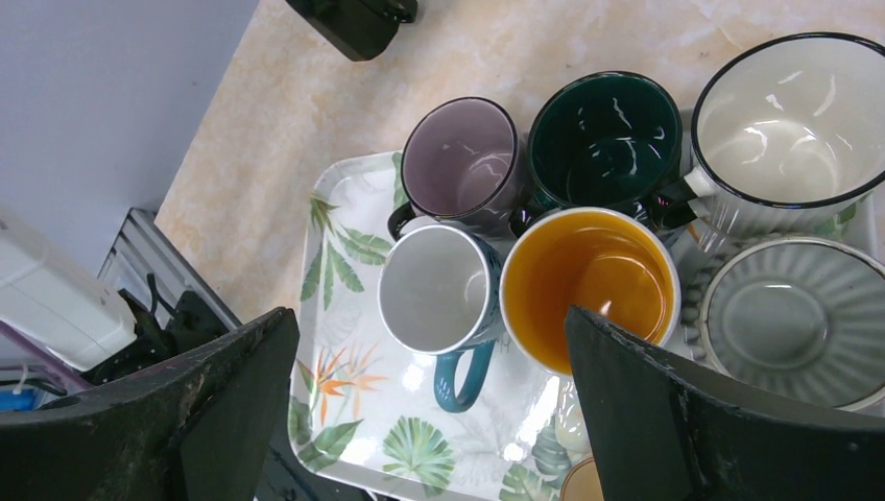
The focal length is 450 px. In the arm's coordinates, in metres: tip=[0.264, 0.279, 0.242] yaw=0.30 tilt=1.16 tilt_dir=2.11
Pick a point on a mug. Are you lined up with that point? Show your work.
Mug: pixel (440, 271)
Where the gripper would land if it went straight down: (525, 332)
Offset right in the image ~ -0.072 m
Offset up in the image ~ 0.045 m
Image right, in the arm's axes = (cos(yaw), sin(yaw)) = (cos(0.30), sin(0.30)) = (0.955, 0.296)
Image up, in the arm's axes = (-sin(yaw), cos(yaw)) = (-0.296, 0.955)
Move = offset right * image right + offset up * image up = -0.072 * (0.955, 0.296) + 0.045 * (-0.296, 0.955) = (-0.082, 0.022) m
Goal = tip + move = (0.264, 0.279) + (-0.082, 0.022) = (0.182, 0.301) m
Length of the move = sqrt((-0.082)**2 + 0.022**2) = 0.085 m
Lined up (within 0.02 m)? 0.085 >= 0.02, so no
